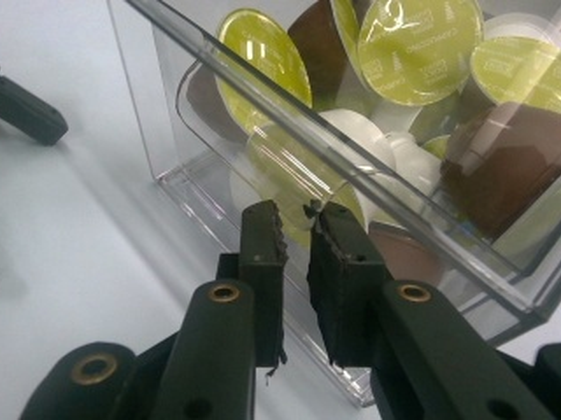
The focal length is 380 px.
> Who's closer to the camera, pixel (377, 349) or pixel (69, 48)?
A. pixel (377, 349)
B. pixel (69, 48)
A.
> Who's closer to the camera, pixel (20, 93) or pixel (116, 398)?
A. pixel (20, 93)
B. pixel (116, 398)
B.
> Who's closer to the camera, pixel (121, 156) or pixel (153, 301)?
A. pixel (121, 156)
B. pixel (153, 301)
B.
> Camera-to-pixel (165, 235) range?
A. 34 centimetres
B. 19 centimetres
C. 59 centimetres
B.
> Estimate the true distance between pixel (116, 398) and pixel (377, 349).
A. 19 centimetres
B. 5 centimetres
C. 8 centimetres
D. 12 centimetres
B.
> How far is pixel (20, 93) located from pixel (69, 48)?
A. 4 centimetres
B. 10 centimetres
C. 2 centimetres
B.
